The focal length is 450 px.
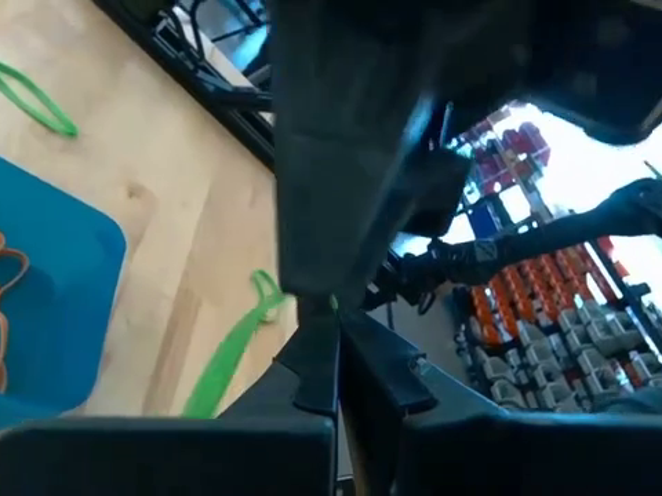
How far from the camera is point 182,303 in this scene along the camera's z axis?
38.1 cm

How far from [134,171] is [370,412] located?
1.308ft

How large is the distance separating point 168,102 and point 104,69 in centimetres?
8.3

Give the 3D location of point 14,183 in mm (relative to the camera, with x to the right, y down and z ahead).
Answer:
(-183, -37, 242)

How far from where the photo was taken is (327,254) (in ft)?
0.317

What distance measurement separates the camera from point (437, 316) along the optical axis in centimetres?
368.4

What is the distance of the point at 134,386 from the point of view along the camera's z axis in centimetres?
30.5

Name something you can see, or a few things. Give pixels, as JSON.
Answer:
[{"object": "green rubber band", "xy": [222, 361]}]

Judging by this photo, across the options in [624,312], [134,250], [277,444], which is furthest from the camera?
[624,312]

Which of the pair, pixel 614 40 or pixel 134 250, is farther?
pixel 134 250

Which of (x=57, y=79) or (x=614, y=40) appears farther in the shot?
(x=57, y=79)

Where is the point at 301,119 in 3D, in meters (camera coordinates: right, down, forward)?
(-0.007, -0.029, 0.100)

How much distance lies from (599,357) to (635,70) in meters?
3.655

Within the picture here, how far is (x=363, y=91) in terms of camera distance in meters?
0.101

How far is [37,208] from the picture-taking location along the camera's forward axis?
0.257 m

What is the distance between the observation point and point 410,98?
10.0 cm

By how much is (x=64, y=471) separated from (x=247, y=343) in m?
0.404

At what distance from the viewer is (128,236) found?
1.204ft
